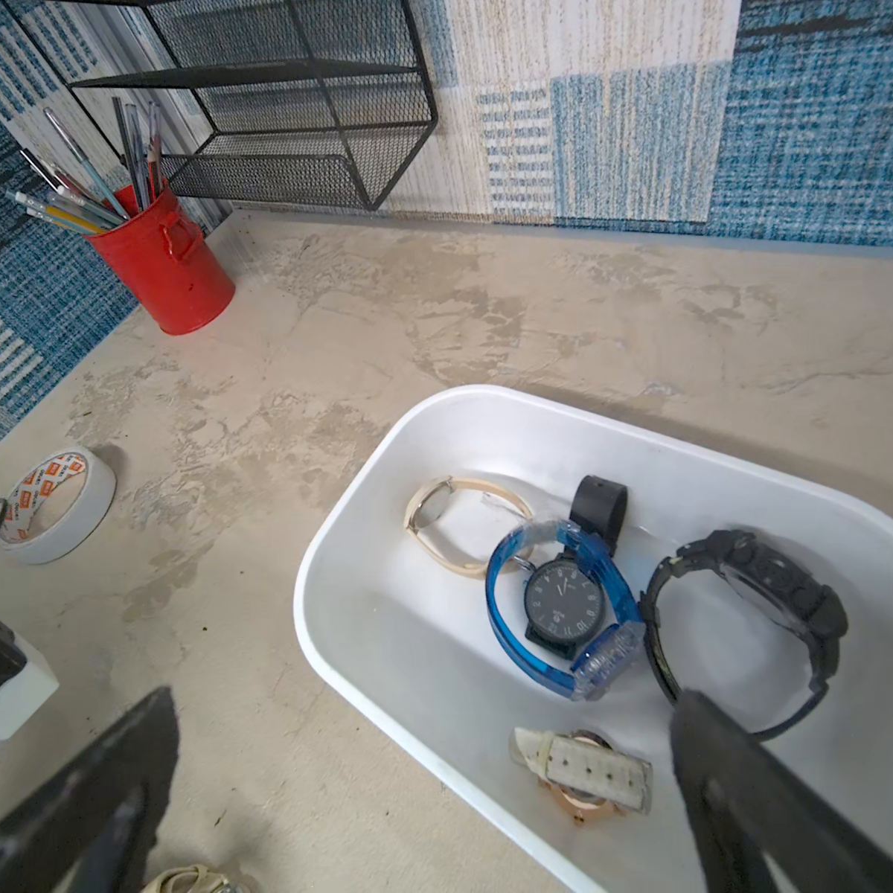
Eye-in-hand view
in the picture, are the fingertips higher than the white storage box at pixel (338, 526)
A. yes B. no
B
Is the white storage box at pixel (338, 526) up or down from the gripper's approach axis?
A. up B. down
B
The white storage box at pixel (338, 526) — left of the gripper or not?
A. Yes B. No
A
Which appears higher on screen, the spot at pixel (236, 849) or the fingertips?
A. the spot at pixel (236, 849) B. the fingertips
B
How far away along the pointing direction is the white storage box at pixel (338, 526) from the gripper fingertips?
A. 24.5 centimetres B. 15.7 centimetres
B
